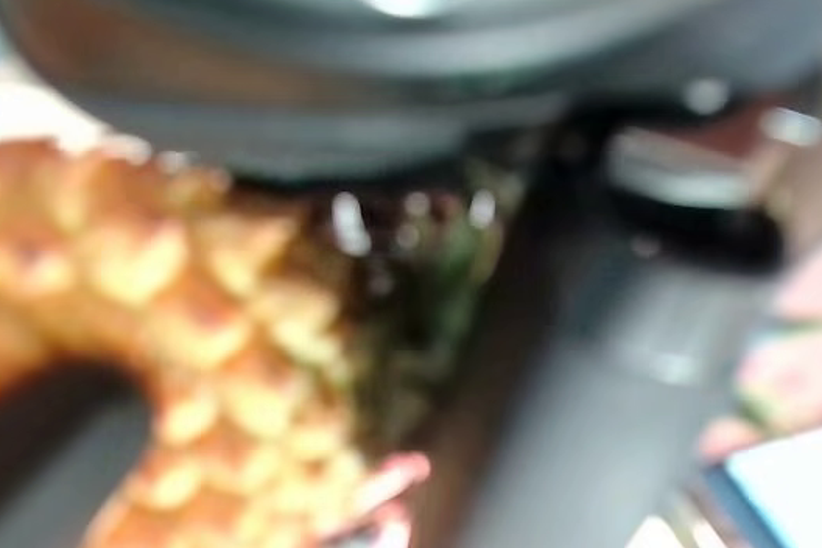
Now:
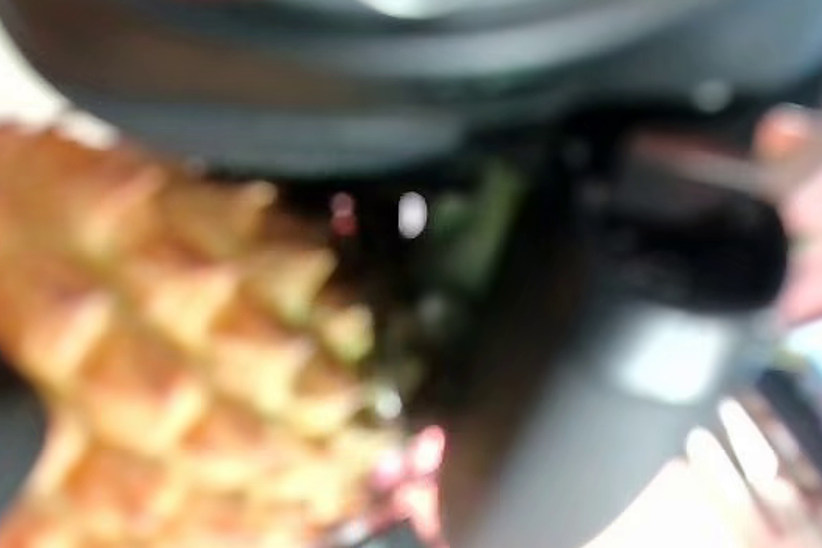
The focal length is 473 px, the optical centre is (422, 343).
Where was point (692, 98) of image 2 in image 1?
on the gripper
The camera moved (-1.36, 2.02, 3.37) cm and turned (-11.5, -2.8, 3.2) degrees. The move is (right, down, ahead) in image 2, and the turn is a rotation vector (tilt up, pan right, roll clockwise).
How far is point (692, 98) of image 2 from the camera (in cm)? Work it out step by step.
In image 1: it moves with the camera, so can't triangulate
Depth by eye ≈ 5.1 cm
